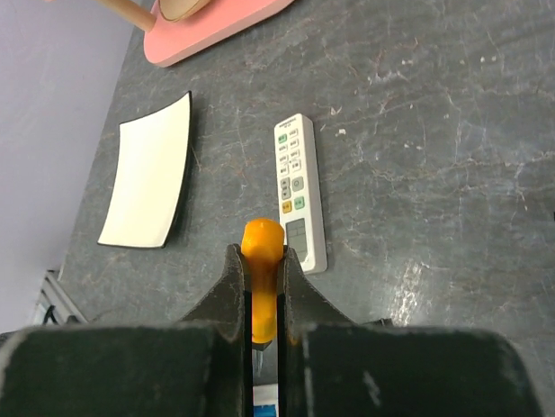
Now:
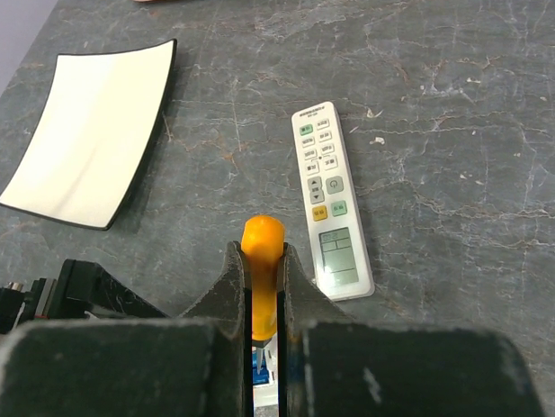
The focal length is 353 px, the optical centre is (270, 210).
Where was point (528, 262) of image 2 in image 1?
[463, 206]
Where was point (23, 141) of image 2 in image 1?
[108, 194]
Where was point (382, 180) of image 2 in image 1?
[347, 164]
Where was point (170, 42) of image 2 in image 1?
[187, 94]
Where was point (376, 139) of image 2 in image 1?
[339, 131]
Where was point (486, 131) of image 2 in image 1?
[420, 102]
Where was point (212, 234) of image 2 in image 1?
[236, 235]
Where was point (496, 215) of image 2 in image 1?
[434, 172]
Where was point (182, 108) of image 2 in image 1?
[205, 142]
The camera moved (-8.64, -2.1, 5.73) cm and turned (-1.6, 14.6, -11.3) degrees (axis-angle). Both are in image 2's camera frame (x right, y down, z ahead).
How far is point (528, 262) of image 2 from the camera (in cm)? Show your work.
In image 1: (463, 206)
Lens distortion: small
Corrected for the turn = (463, 206) rotated by (1.6, -14.6, 11.3) degrees = (357, 223)
Disparity in x = 357 - 528 = -171 px
Pixels from centre = 357 - 270 = 87 px
Depth = (focal length · move right - pixels from centre · move ahead) / disparity = (353 · (-8.64) - 87 · 5.73) / (-171) = (-3049.92 - 498.51) / (-171) = -3548.43 / (-171) = 20.8 cm
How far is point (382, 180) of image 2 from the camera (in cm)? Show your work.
In image 1: (347, 164)
Lens distortion: small
Corrected for the turn = (347, 164) rotated by (1.6, -14.6, 11.3) degrees = (265, 162)
Disparity in x = 265 - 382 = -117 px
Pixels from centre = 265 - 270 = -5 px
Depth = (focal length · move right - pixels from centre · move ahead) / disparity = (353 · (-8.64) - (-5) · 5.73) / (-117) = (-3049.92 - (-28.65)) / (-117) = -3021.27 / (-117) = 25.8 cm
